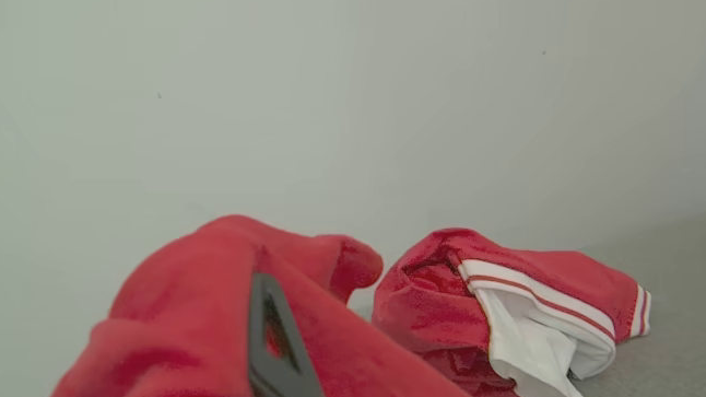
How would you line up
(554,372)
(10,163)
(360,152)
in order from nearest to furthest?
(554,372) < (10,163) < (360,152)

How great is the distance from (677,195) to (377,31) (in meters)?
0.568

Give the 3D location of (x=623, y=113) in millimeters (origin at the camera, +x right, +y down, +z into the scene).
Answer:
(394, -123, 894)

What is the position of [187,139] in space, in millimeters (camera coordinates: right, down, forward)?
(-219, -80, 696)

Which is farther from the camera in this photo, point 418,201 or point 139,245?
point 418,201

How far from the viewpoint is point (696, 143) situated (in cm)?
94.8

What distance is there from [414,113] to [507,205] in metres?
0.209

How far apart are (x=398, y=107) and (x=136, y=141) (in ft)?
1.179

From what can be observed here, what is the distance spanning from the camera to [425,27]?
0.770 m

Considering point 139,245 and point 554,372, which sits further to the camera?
point 139,245

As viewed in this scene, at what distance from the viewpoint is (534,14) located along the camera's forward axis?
815mm

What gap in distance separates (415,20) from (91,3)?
417mm

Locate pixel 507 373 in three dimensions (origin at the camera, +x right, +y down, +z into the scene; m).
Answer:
(0.084, 0.097, 0.309)

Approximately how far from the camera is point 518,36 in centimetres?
81.4

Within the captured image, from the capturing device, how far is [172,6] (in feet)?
2.167

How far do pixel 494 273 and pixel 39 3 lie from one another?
60.3cm

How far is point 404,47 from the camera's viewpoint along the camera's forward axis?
767mm

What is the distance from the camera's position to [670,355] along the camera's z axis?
377 millimetres

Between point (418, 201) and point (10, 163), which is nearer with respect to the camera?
point (10, 163)

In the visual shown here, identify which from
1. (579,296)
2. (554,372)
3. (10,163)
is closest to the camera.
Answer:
(554,372)

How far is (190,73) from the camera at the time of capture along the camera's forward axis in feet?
2.238

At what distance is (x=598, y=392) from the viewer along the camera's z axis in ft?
1.171

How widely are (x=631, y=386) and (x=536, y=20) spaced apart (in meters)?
0.590
